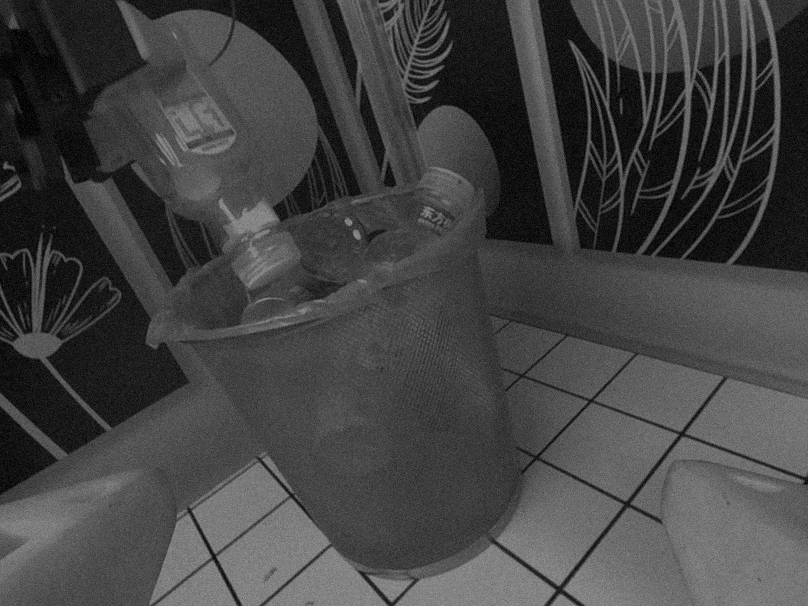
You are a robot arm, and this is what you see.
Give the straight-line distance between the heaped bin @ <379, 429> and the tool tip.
around 0.258 m

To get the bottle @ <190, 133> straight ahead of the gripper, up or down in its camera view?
up

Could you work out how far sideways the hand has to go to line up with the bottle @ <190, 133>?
0.122 m left

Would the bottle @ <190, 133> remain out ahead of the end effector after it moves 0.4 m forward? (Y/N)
N

